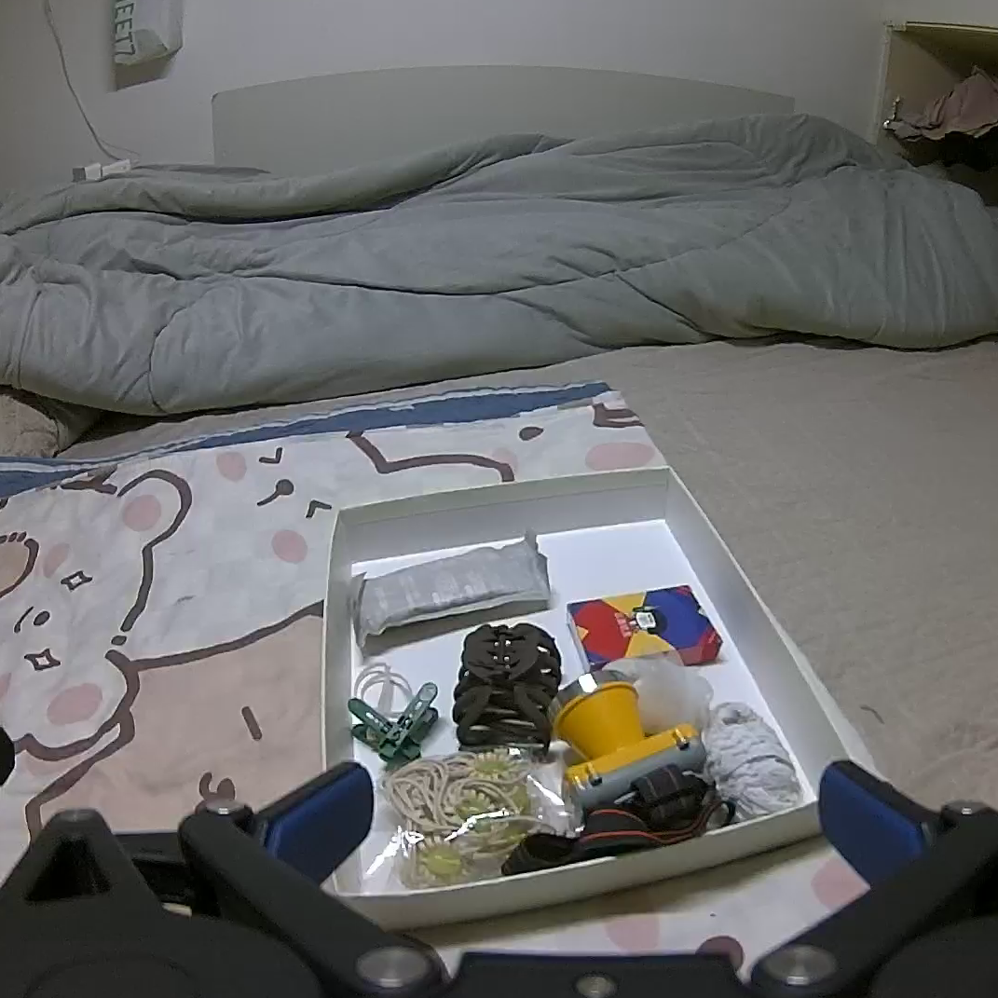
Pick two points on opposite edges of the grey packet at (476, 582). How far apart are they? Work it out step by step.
Actual span ≈ 14.4 cm
Edges: (354, 606), (547, 569)
Span in the image = √((547 - 354)² + (606 - 569)²) = 197 px
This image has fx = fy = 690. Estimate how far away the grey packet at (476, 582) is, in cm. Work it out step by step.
Distance from the camera = focal length × actual span / span in the image = 690 × 14.4 / 197 = 50.4 cm
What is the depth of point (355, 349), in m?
0.764
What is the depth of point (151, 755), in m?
0.372
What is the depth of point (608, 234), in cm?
84.8
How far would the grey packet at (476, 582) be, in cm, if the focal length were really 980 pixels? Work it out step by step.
Distance from the camera = focal length × actual span / span in the image = 980 × 14.4 / 197 = 71.6 cm
